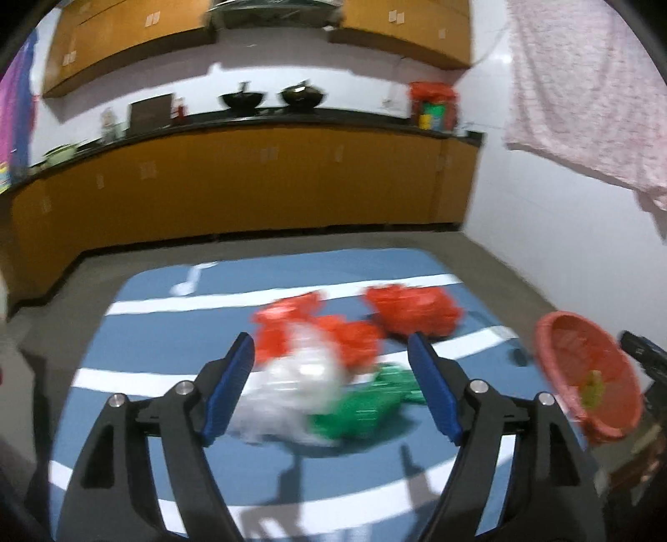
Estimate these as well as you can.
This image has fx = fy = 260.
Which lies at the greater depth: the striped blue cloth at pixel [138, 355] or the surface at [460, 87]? surface at [460, 87]
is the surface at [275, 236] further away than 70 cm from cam Yep.
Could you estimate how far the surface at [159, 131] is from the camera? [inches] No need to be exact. 41
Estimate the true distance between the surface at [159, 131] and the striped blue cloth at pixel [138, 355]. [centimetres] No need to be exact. 143
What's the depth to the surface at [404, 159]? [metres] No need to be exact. 1.51
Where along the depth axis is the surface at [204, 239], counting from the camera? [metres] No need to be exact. 1.54
